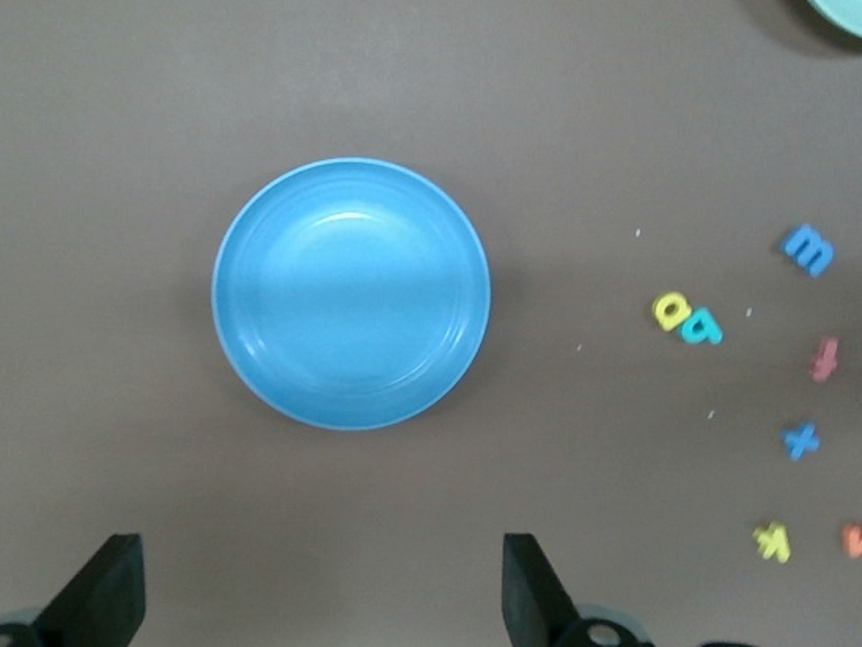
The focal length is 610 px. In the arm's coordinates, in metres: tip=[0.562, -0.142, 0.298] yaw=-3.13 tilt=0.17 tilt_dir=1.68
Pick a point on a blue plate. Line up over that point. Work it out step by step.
Blue plate: at (353, 287)
Going straight down, the gripper lands at: (342, 297)
Gap right in the image ≈ 0.008 m
Gap up in the image ≈ 0.008 m
Image right, in the arm's axes = (cos(yaw), sin(yaw)) = (cos(-3.13), sin(-3.13)) = (-1.000, -0.012)
Image up, in the arm's axes = (-sin(yaw), cos(yaw)) = (0.012, -1.000)
Move = gap right · image right + gap up · image up = 0.008 · (-1.000, -0.012) + 0.008 · (0.012, -1.000) = (-0.008, -0.008) m
New position = tip + move = (0.562, -0.142) + (-0.008, -0.008) = (0.554, -0.150) m
Length of the move = √((-0.008)² + (-0.008)²) = 0.011 m
Already lined up (within 0.02 m)? 0.011 < 0.02, so yes
